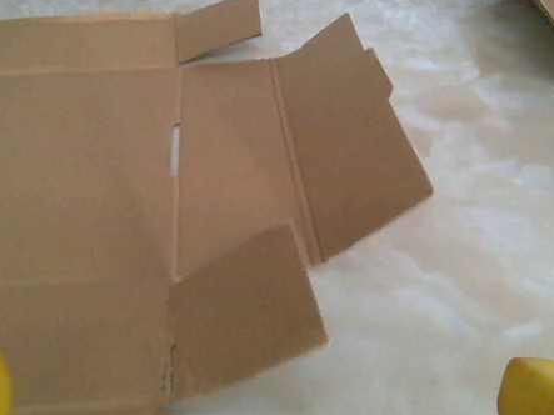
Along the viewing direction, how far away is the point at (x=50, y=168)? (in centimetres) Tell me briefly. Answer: The point at (x=50, y=168) sits 22.0 centimetres from the camera.
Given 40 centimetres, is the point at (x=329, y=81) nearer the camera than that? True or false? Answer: True
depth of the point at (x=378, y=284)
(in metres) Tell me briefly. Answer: The depth of the point at (x=378, y=284) is 0.182 metres.
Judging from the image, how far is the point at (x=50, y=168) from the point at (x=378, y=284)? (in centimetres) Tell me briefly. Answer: The real-world distance between the point at (x=50, y=168) and the point at (x=378, y=284) is approximately 15.3 centimetres.
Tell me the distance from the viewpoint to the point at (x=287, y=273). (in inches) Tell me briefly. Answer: Relative to the camera, the point at (x=287, y=273) sits at a depth of 6.0 inches.
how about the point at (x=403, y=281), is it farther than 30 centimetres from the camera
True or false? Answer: False
